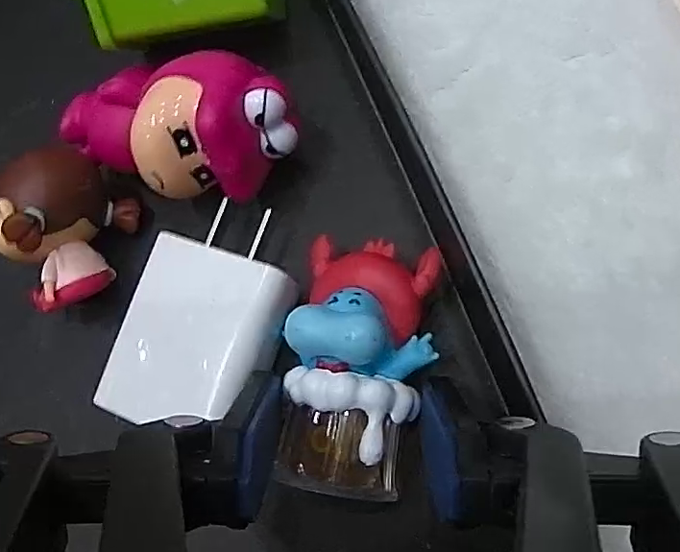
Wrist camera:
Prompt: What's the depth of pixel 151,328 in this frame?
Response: About 162 mm.

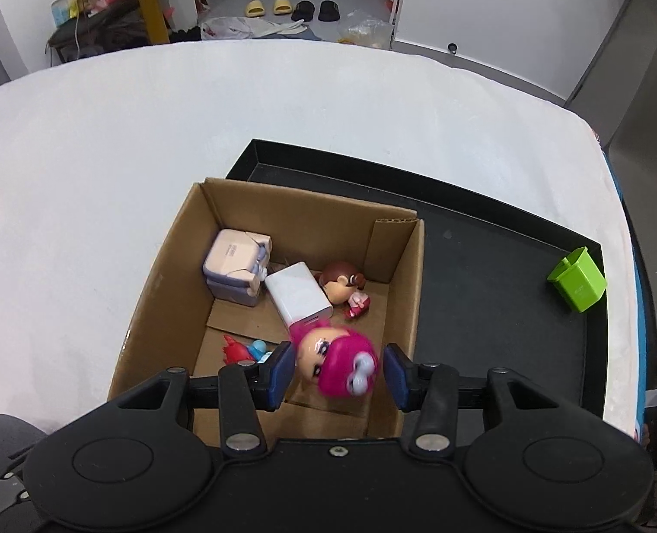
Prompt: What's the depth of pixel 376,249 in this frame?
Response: About 219 mm.

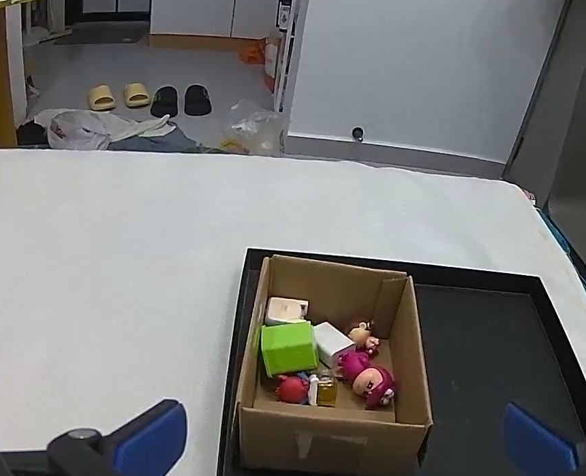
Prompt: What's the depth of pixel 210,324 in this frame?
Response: About 549 mm.

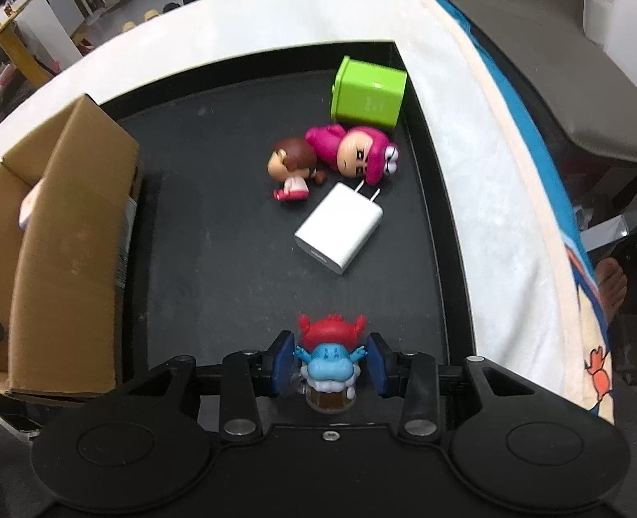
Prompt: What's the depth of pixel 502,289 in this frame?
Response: About 170 mm.

